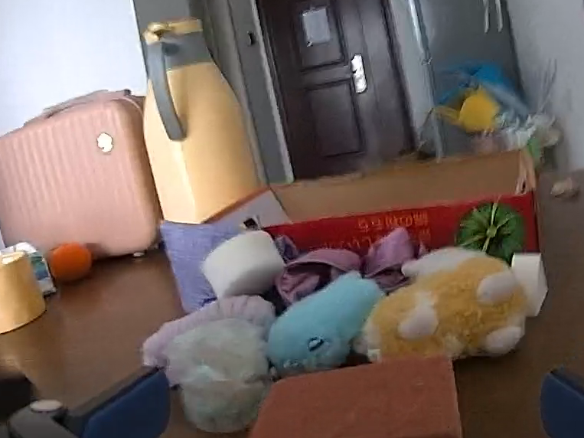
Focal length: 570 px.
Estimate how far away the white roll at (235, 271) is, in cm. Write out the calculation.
True size ≈ 6.0 cm
Edges: (209, 285), (280, 250)
Size in pixels = √((280 − 209)² + (285 − 250)²) = 79 px
Depth = focal length × true size / size in pixels = 570 × 6.0 / 79 = 43.3 cm
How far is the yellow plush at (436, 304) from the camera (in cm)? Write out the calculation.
True size ≈ 9.1 cm
Edges: (376, 306), (527, 302)
Size in pixels = √((527 − 376)² + (306 − 302)²) = 151 px
Depth = focal length × true size / size in pixels = 570 × 9.1 / 151 = 34.4 cm
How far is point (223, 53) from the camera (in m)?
4.276
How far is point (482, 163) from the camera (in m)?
0.661
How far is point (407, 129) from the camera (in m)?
5.019
